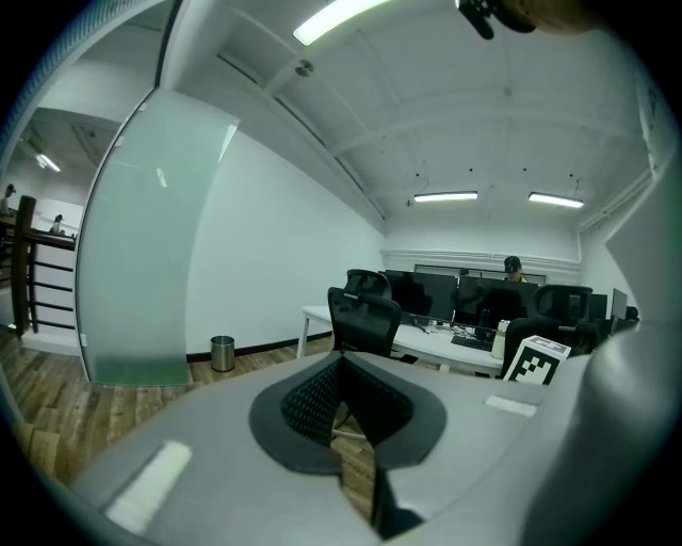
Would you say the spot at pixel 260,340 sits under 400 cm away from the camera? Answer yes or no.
yes
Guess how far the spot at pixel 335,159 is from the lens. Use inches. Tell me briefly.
The spot at pixel 335,159 lies at roughly 107.1 in from the camera.
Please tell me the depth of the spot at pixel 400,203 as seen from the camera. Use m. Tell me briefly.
The distance from the camera to the spot at pixel 400,203 is 4.102 m.
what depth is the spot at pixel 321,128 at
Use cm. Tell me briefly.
The spot at pixel 321,128 lies at roughly 233.4 cm from the camera.
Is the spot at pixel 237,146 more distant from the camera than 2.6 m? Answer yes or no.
no
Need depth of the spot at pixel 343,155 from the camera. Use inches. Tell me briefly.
From the viewpoint of this photo, the spot at pixel 343,155 is 114.6 in away.
